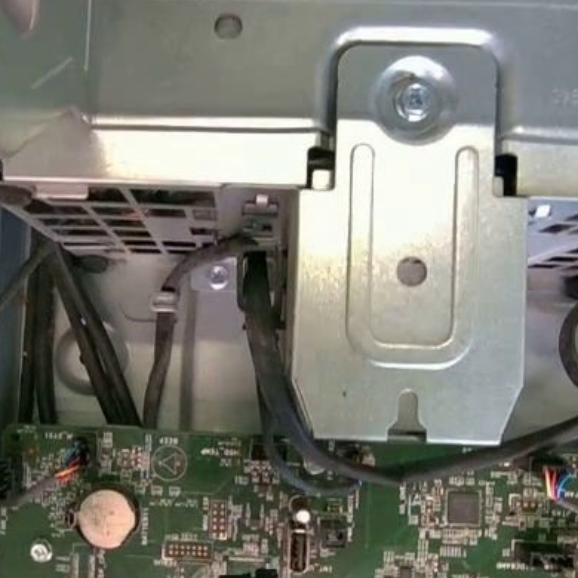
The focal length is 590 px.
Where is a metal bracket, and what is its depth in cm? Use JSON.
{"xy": [408, 274], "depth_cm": 12.4}
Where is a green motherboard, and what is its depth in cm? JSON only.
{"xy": [472, 565], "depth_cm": 20.1}
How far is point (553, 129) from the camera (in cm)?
12.3
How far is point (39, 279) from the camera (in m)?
0.221
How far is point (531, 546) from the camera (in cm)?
20.0
